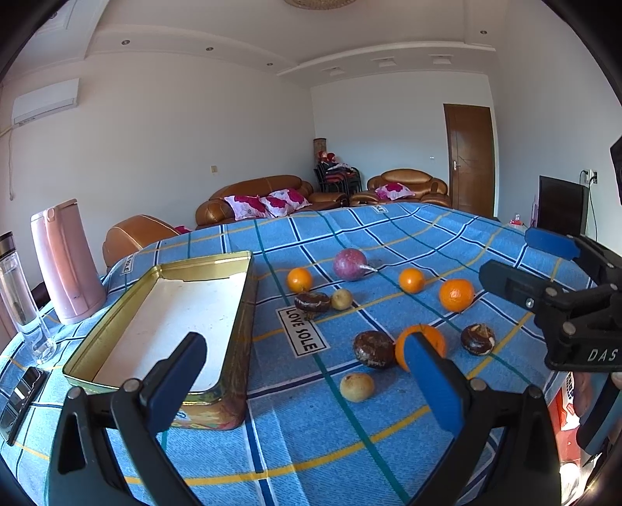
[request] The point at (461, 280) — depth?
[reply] 24.1 cm.
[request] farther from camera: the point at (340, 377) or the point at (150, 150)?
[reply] The point at (150, 150).
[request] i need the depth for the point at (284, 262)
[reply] 43.6 cm.
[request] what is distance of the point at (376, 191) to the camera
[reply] 341.1 cm.
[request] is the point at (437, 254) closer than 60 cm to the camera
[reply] Yes.
